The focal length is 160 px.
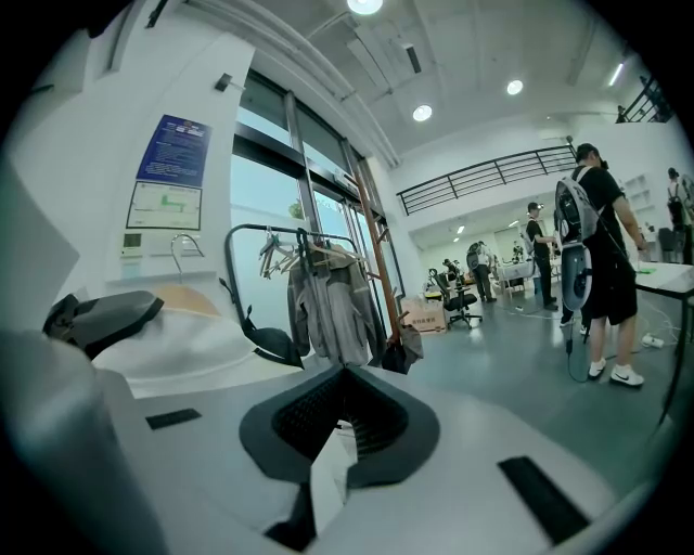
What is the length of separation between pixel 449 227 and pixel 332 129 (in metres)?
4.24

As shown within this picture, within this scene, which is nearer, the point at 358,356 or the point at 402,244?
the point at 358,356

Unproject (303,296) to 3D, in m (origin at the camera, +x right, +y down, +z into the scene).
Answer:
(-0.280, 0.105, 1.010)

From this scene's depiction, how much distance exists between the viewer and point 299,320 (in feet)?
3.39

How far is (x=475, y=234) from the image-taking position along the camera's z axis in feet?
14.97

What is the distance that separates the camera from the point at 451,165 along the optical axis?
379.0 cm

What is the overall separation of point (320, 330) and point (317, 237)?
611 millimetres

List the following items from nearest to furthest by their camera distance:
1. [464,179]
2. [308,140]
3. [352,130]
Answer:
[308,140], [352,130], [464,179]

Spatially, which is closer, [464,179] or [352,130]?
[352,130]

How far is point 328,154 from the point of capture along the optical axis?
8.614 ft

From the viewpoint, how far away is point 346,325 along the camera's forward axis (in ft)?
3.31

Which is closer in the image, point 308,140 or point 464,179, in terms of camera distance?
point 308,140

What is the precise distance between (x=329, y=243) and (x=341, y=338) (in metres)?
0.60

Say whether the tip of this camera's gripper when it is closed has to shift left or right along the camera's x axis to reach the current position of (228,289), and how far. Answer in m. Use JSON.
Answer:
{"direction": "left", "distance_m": 0.474}

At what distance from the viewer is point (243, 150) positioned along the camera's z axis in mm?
1044

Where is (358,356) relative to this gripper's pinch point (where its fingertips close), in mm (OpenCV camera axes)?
(78, 435, 885)

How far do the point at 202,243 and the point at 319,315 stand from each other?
29.45 inches

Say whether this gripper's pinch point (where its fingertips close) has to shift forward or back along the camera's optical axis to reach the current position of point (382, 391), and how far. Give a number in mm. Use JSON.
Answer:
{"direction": "back", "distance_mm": 35}

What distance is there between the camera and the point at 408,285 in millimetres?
3859

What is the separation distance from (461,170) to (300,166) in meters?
4.76

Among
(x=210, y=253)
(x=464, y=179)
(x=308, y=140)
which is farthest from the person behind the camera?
(x=464, y=179)

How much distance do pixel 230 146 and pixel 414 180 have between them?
17.210 ft

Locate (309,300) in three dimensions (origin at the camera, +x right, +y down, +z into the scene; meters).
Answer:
(-0.241, 0.133, 1.022)

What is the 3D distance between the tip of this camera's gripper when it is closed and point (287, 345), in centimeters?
57.2

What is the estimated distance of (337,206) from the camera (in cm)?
218.0

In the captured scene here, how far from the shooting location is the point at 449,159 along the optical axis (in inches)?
148.81

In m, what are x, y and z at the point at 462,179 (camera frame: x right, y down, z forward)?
(3.355, -2.937, 3.745)
